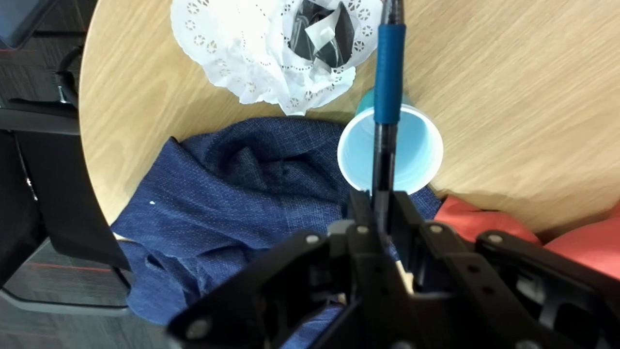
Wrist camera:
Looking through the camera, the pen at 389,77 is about 6 in away.
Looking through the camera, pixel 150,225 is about 21 in away.
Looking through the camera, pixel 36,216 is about 45 in away.
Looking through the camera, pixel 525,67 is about 15 in away.
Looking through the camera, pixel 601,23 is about 14 in away.
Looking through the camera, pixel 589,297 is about 4 in away.
